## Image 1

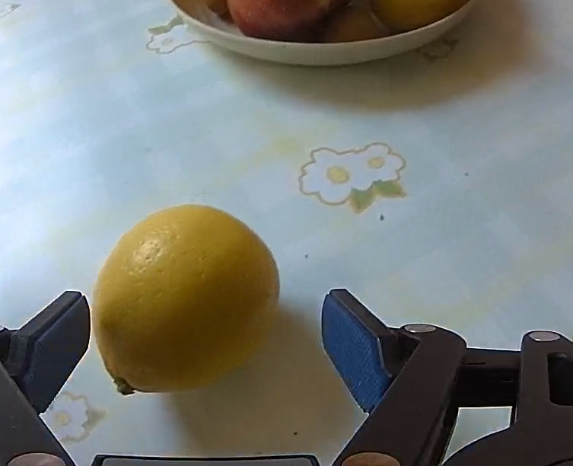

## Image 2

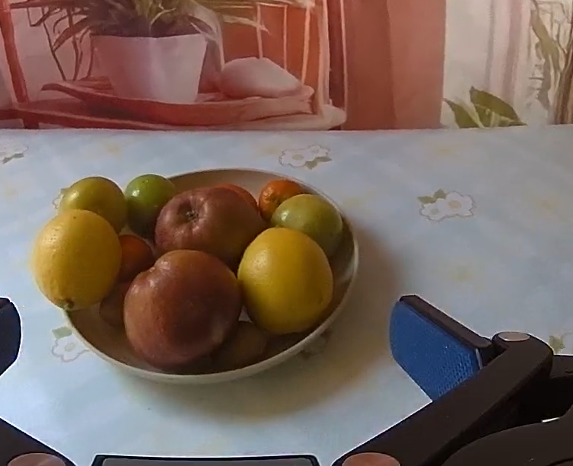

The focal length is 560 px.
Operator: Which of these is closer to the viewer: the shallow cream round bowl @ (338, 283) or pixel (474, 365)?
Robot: pixel (474, 365)
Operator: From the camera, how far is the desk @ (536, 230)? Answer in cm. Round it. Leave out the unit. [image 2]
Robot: 40
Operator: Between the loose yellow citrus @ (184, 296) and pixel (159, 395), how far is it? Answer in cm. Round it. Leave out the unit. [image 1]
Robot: 7
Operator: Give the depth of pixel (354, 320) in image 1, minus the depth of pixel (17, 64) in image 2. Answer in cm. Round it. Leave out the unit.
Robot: -53
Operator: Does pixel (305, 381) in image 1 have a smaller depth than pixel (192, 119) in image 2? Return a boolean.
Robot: True
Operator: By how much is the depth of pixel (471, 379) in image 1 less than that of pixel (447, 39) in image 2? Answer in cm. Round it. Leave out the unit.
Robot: 47
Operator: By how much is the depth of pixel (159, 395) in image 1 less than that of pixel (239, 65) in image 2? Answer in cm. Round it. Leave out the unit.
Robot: 41
